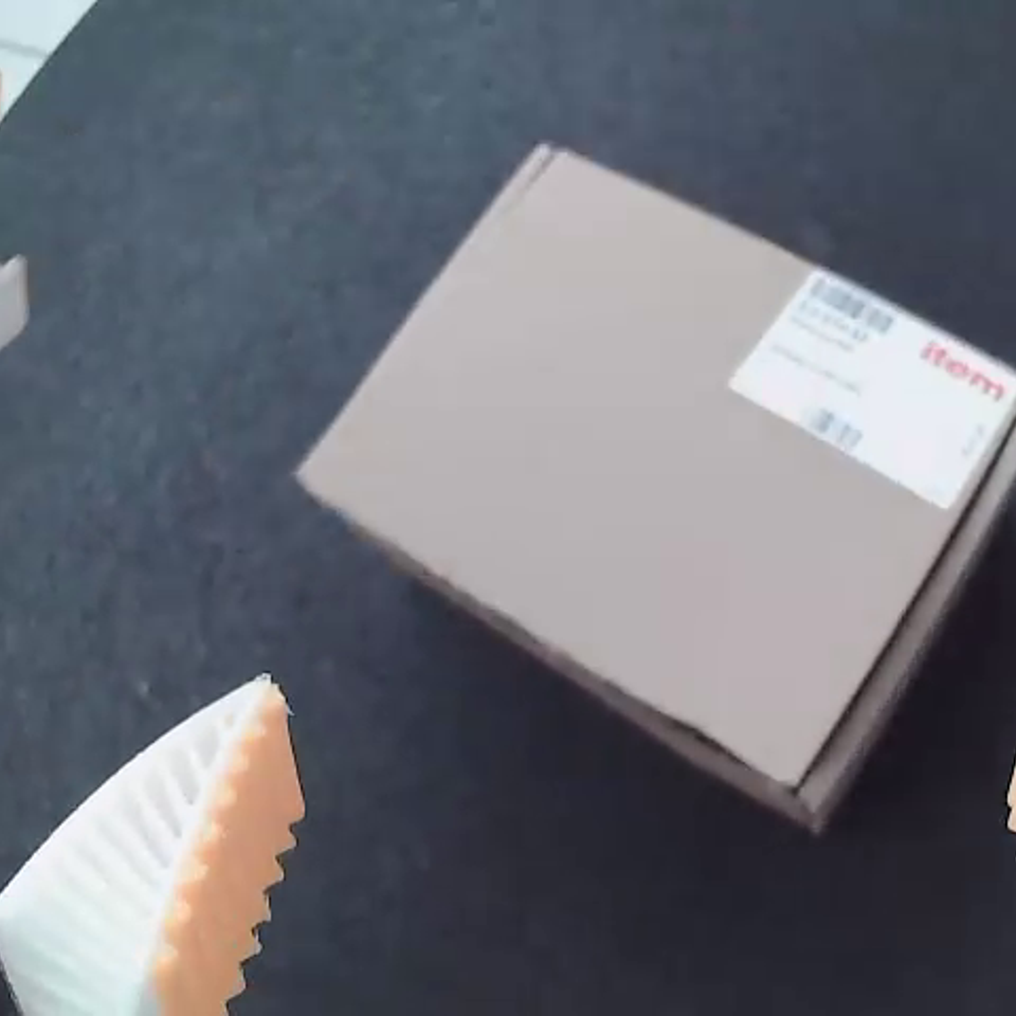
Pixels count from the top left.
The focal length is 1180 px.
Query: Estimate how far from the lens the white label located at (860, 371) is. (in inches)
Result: Roughly 12.0 inches.
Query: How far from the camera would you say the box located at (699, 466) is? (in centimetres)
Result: 30.3 centimetres, roughly.
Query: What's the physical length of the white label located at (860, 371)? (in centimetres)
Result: 6.8 centimetres end to end.
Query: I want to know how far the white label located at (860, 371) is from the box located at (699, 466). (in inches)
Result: Approximately 2.0 inches.
